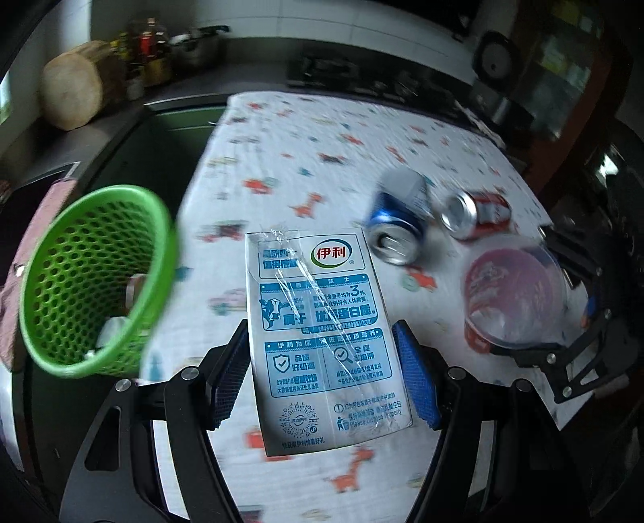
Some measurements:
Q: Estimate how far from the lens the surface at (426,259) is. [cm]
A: Around 28.3 cm.
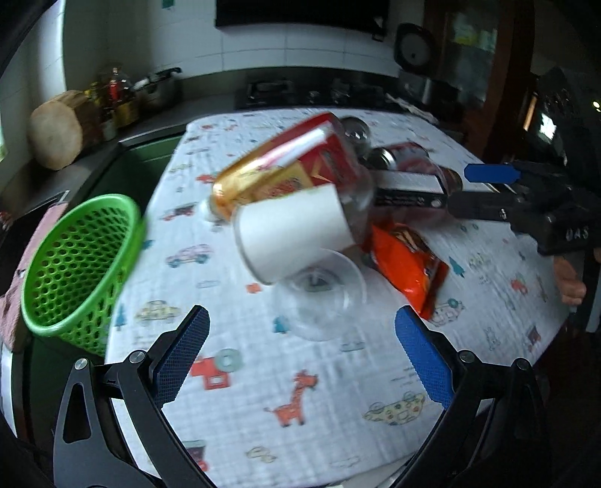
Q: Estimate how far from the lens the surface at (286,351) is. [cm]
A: Around 17.2 cm.
